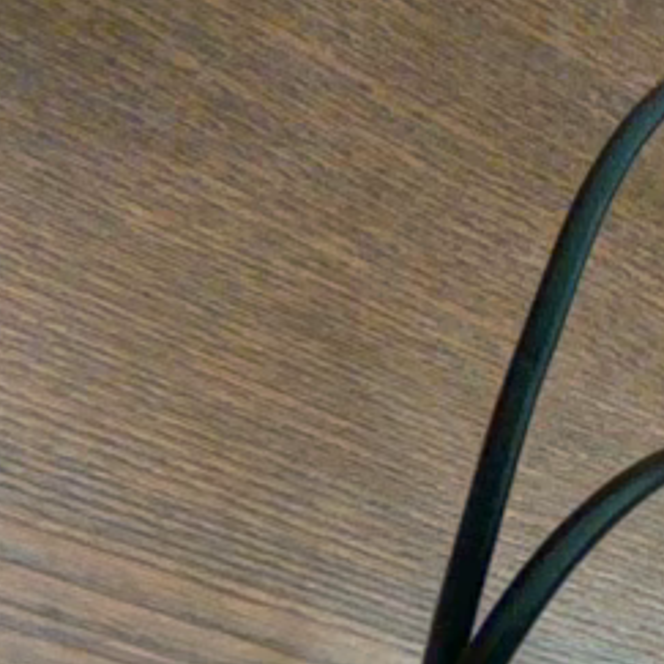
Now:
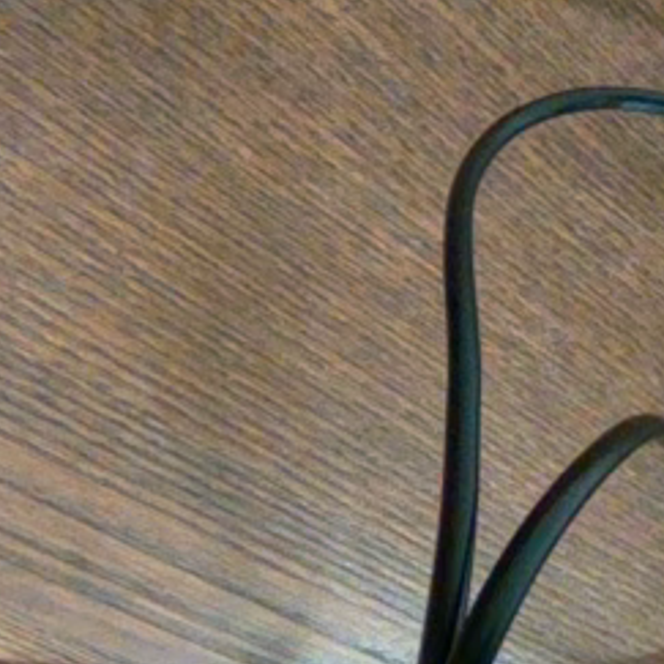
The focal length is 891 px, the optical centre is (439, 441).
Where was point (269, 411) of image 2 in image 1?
[203, 446]
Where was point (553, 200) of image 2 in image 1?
[443, 200]
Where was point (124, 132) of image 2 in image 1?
[24, 212]
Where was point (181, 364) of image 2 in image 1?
[113, 415]
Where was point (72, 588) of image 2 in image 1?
[50, 639]
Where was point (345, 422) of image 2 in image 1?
[279, 446]
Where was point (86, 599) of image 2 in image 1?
[65, 648]
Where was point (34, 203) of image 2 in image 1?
out of view
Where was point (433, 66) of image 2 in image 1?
[298, 96]
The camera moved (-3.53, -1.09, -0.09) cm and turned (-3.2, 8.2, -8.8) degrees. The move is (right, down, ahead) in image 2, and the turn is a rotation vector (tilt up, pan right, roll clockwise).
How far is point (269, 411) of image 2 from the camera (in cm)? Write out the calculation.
In image 1: (203, 446)
Lens distortion: small
With the camera's turn undone = (203, 446) rotated by (3.2, -8.2, 8.8) degrees = (66, 347)
Shift in x = 66 - 269 = -203 px
Pixels from centre = 66 - 439 = -373 px
Depth = (focal length * move right - pixels from centre * move ahead) / shift = (891 * (-3.53) - (-373) * (-0.09)) / (-203) = (-3145.23 - 33.57) / (-203) = -3178.8 / (-203) = 15.7 cm
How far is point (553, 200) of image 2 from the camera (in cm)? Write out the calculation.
In image 1: (443, 200)
Lens distortion: small
With the camera's turn undone = (443, 200) rotated by (3.2, -8.2, 8.8) degrees = (356, 138)
Shift in x = 356 - 553 = -197 px
Pixels from centre = 356 - 439 = -83 px
Depth = (focal length * move right - pixels from centre * move ahead) / shift = (891 * (-3.53) - (-83) * (-0.09)) / (-197) = (-3145.23 - 7.47) / (-197) = -3152.7 / (-197) = 16.0 cm
